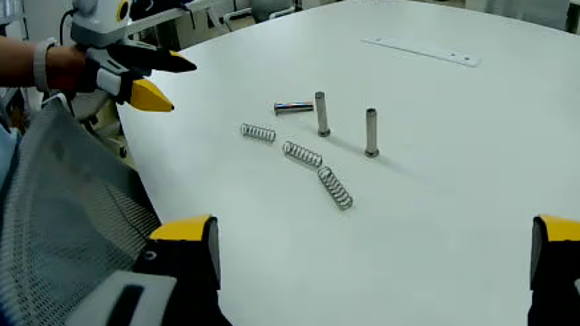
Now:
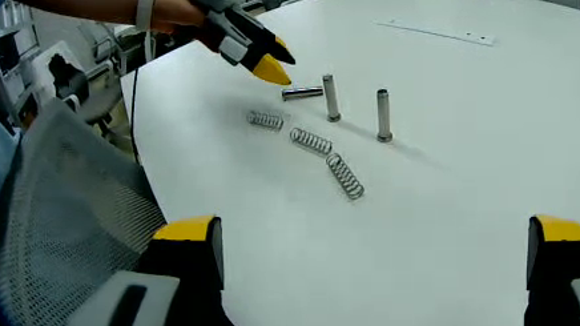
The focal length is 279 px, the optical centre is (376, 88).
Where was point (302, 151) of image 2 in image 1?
[294, 163]
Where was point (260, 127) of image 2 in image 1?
[253, 139]
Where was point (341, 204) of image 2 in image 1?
[332, 214]
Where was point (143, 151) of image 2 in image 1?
[137, 155]
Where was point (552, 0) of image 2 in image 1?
[537, 21]
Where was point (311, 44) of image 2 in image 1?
[301, 60]
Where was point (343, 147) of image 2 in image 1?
[333, 160]
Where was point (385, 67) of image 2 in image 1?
[373, 85]
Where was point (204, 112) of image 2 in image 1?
[197, 121]
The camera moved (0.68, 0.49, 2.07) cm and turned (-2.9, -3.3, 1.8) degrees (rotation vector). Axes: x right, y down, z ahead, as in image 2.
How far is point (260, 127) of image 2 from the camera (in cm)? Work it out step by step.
Same point in image 1: (253, 139)
Lens distortion: too large to triangulate
Depth ≈ 33.7 cm
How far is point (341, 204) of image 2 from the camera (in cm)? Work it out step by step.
Same point in image 1: (332, 214)
Lens distortion: too large to triangulate
Depth ≈ 23.2 cm
